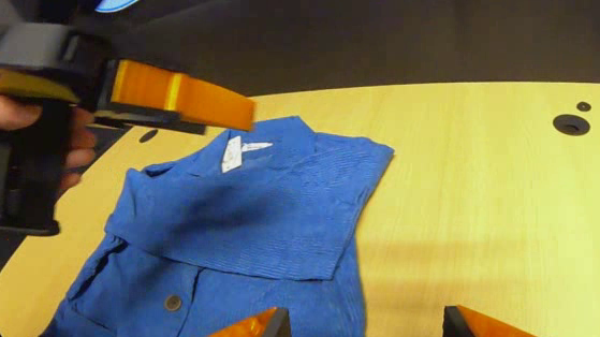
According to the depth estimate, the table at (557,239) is twenty-five centimetres from the camera.
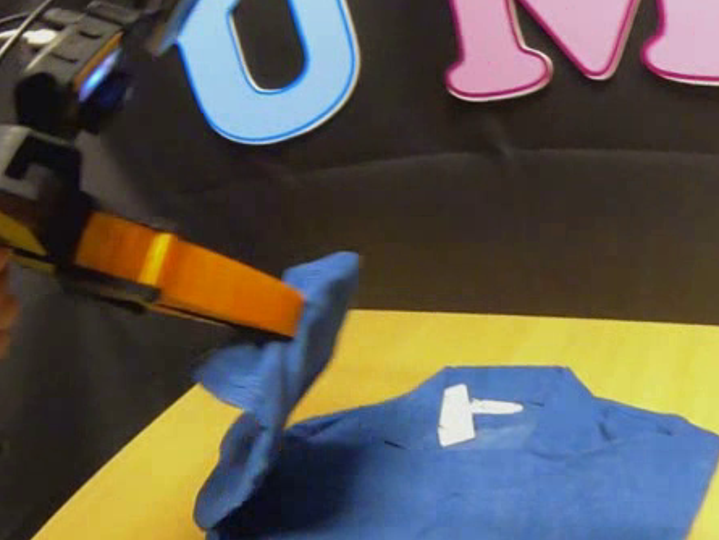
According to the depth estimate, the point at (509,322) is sixty-five centimetres from the camera.
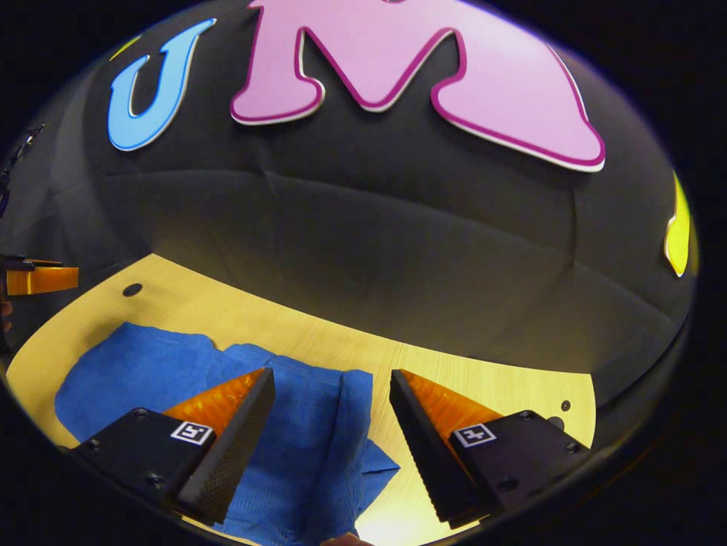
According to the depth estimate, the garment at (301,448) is eighteen centimetres from the camera.
